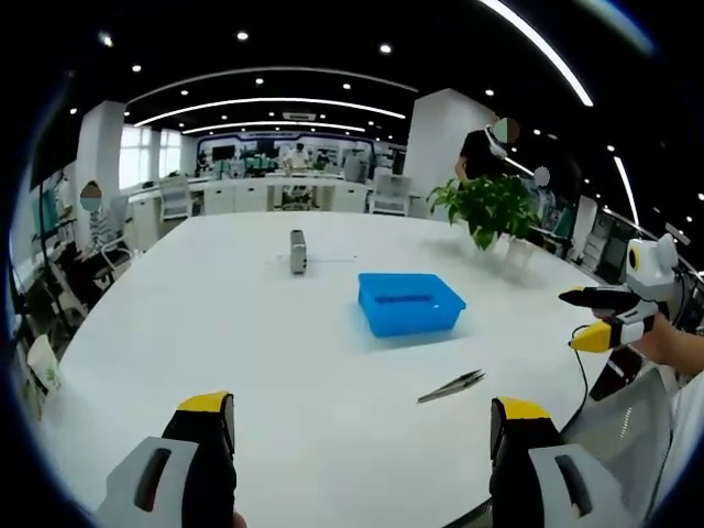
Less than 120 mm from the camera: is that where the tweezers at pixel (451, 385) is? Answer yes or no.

no

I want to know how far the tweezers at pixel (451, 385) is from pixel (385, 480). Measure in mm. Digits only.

160

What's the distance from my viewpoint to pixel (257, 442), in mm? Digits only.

176

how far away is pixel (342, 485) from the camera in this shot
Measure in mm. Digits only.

154

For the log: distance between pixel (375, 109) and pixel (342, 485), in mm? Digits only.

5308

